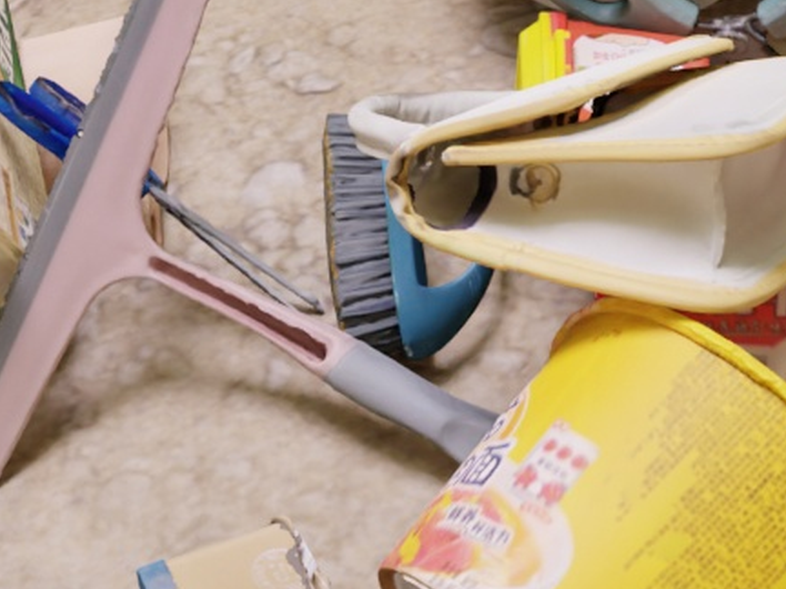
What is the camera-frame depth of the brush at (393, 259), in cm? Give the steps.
Opposite edges: (324, 126), (485, 294)
Real span across the view ≈ 9.8 cm
Span in pixels = √((485 − 324)² + (294 − 126)²) = 233 px
Focal length ≈ 1670 px
Distance from the camera = focal length × real span / span in pixels = 1670 × 9.8 / 233 = 70.2 cm
